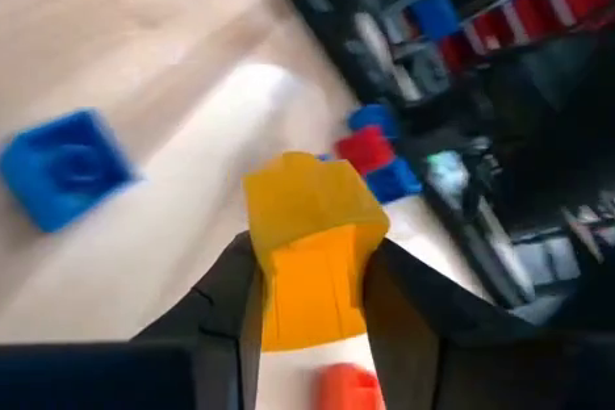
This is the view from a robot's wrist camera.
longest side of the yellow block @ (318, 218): 0.050 m
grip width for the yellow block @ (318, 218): 0.028 m
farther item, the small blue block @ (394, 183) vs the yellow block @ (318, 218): the small blue block
